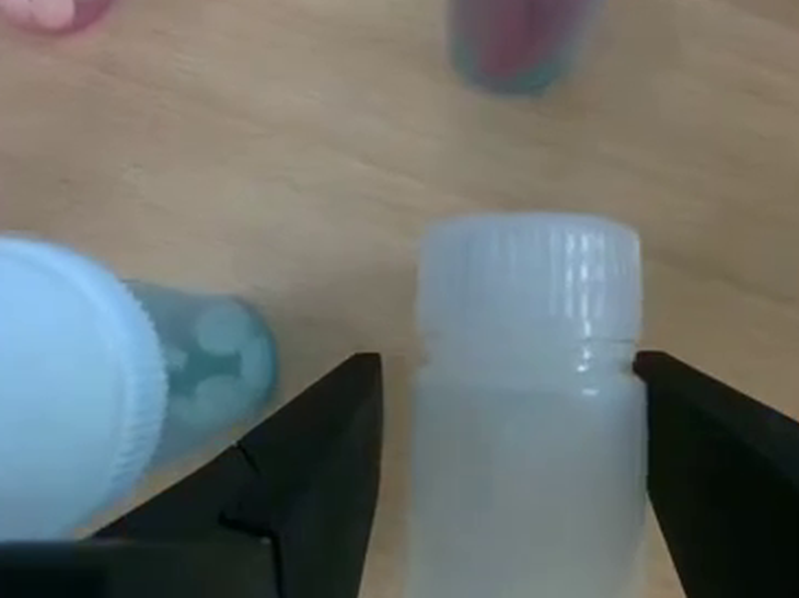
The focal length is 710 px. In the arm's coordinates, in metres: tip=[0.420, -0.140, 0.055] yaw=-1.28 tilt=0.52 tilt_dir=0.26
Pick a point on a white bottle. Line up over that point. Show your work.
White bottle: at (526, 581)
Going straight down, the gripper lands at: (522, 392)
Gap right in the image: about -0.002 m
Gap up in the image: about -0.021 m
Image right, in the arm's axes = (cos(yaw), sin(yaw)) = (cos(-1.28), sin(-1.28)) = (0.287, -0.958)
Image up, in the arm's axes = (-sin(yaw), cos(yaw)) = (0.958, 0.287)
Move = gap right * image right + gap up * image up = -0.002 * (0.287, -0.958) + (-0.021) * (0.958, 0.287) = (-0.021, -0.004) m
New position = tip + move = (0.420, -0.140) + (-0.021, -0.004) = (0.399, -0.144) m
Distance to move = sqrt((-0.021)^2 + (-0.004)^2) = 0.021 m
Already lined up (within 0.02 m)? 0.021 >= 0.02, so no
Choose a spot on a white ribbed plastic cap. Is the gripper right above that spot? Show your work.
White ribbed plastic cap: at (530, 274)
Going straight down, the gripper lands at: (522, 392)
Gap right in the image: about -0.002 m
Gap up in the image: about 0.014 m
Image right, in the arm's axes = (cos(yaw), sin(yaw)) = (cos(-1.28), sin(-1.28)) = (0.287, -0.958)
Image up, in the arm's axes = (-sin(yaw), cos(yaw)) = (0.958, 0.287)
Move = gap right * image right + gap up * image up = -0.002 * (0.287, -0.958) + 0.014 * (0.958, 0.287) = (0.013, 0.006) m
New position = tip + move = (0.420, -0.140) + (0.013, 0.006) = (0.433, -0.134) m
Distance to move = sqrt(0.013^2 + 0.006^2) = 0.014 m
Lined up (within 0.02 m)? 0.014 < 0.02, so yes
